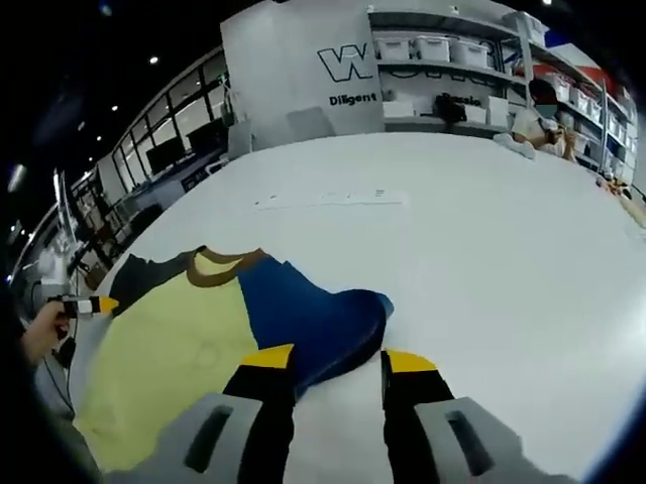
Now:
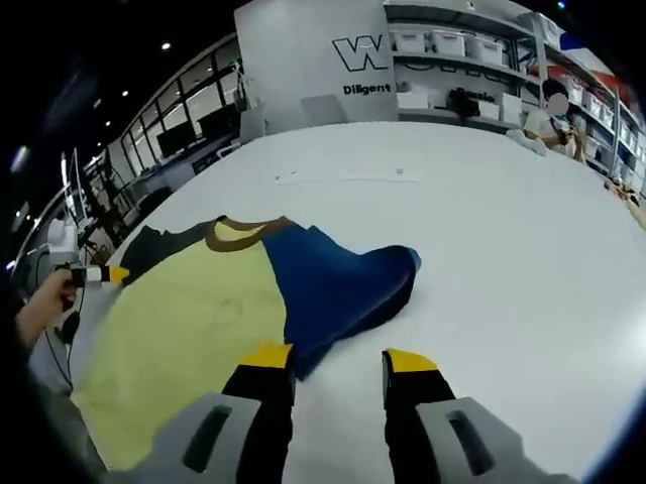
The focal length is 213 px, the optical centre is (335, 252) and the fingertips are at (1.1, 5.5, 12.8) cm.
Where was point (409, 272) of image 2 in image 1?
[379, 320]
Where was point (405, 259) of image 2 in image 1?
[375, 306]
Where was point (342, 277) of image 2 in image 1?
[315, 319]
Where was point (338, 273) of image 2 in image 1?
[311, 314]
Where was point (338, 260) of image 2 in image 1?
[311, 300]
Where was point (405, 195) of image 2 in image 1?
[385, 219]
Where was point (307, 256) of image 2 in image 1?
[281, 293]
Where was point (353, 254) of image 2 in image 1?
[327, 293]
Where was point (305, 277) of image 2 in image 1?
[279, 317]
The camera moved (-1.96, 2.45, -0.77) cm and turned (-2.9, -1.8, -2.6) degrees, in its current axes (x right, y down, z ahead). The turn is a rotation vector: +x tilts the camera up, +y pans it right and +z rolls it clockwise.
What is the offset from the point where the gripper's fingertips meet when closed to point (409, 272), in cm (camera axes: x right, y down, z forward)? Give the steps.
Same point in image 1: (379, 320)
Lens distortion: small
With the camera's turn undone = (379, 320) rotated by (2.9, 1.8, 2.6) degrees = (382, 311)
Parallax in y = 311 - 272 = 39 px
Pixels from centre = 311 - 252 = 59 px
Depth = (focal length * move down - pixels from centre * move ahead) / parallax = (213 * 2.45 - 59 * (-0.77)) / 39 = (521.85 - (-45.43)) / 39 = 567.28 / 39 = 14.5 cm
Right of the camera ~ 5.3 cm
Down from the camera ~ 1.5 cm
Offset = (right, down, depth) - fingertips = (5.3, 1.5, 14.5) - (1.1, 5.5, 12.8) = (4.2, -4.0, 1.7) cm
Between the fingers? no
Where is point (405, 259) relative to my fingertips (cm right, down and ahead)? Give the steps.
Same point in image 1: (375, 306)
Lens distortion: small
With the camera's turn undone = (375, 306) rotated by (2.9, 1.8, 2.6) degrees = (379, 297)
Parallax in y = 297 - 259 = 38 px
Pixels from centre = 297 - 252 = 45 px
Depth = (focal length * move down - pixels from centre * move ahead) / parallax = (213 * 2.45 - 45 * (-0.77)) / 38 = (521.85 - (-34.65)) / 38 = 556.5 / 38 = 14.6 cm
Right of the camera ~ 5.0 cm
Down from the camera ~ 0.5 cm
Offset = (right, down, depth) - fingertips = (5.0, 0.5, 14.6) - (1.1, 5.5, 12.8) = (3.9, -5.0, 1.8) cm
Between the fingers? no
